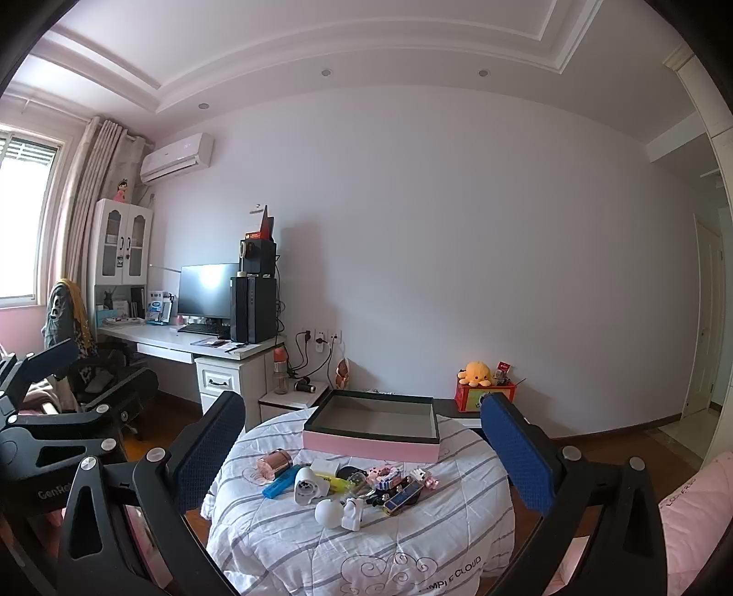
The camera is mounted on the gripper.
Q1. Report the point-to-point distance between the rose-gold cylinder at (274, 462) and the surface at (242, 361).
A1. That's roughly 3.2 feet.

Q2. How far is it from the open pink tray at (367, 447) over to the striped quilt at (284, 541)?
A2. Estimated: 0.9 feet.

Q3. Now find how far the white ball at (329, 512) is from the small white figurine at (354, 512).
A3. 0.1 feet

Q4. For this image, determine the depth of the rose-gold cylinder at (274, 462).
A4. About 1.4 feet from the camera.

